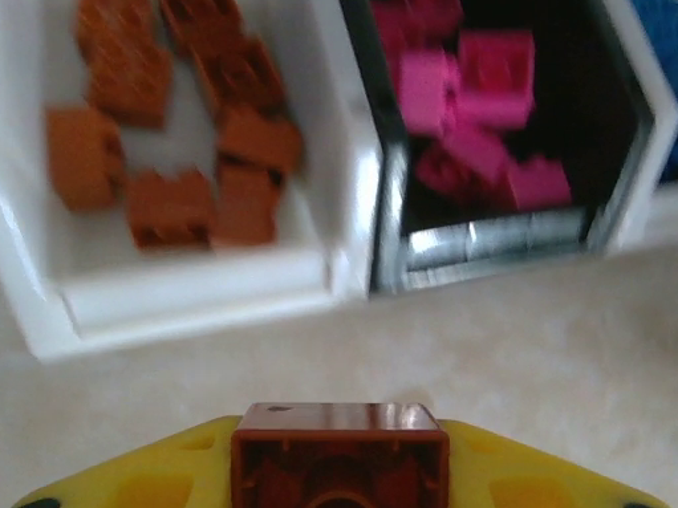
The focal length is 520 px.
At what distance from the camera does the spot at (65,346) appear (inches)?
From the lens, the spot at (65,346) is about 6.9 inches away.
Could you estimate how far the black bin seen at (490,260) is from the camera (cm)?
The z-distance from the camera to the black bin seen at (490,260) is 22.5 centimetres.
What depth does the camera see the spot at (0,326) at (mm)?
The distance between the lens and the spot at (0,326) is 200 millimetres.
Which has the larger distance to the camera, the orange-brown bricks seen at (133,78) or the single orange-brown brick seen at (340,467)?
As for the orange-brown bricks seen at (133,78) and the single orange-brown brick seen at (340,467), the farther away is the orange-brown bricks.
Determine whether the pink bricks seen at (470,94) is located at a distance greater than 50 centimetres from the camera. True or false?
false
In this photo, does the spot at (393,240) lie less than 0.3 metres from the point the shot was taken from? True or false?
true
